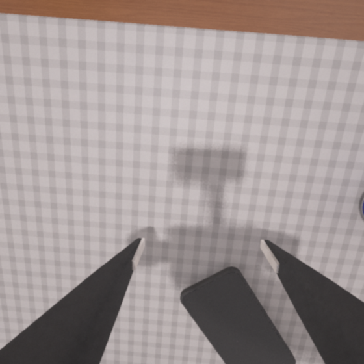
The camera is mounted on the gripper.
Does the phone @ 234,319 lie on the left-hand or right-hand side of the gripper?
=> right
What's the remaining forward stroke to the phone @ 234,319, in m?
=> 0.028
